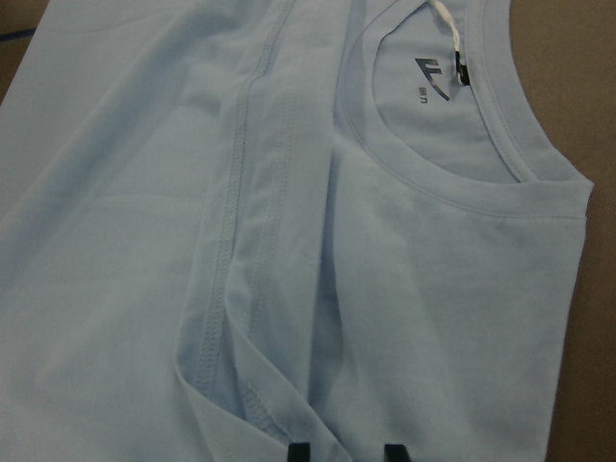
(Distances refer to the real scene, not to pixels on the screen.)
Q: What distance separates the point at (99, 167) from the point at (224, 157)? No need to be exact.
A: 0.09 m.
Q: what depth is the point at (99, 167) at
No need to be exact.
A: 0.29 m.
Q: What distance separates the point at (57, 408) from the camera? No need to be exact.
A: 0.22 m.
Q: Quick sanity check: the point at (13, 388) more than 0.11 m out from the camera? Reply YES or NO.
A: YES.
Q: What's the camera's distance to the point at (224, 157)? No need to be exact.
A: 0.26 m.
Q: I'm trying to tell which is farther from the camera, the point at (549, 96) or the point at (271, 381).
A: The point at (549, 96).
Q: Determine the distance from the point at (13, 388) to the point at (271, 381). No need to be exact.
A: 0.14 m.
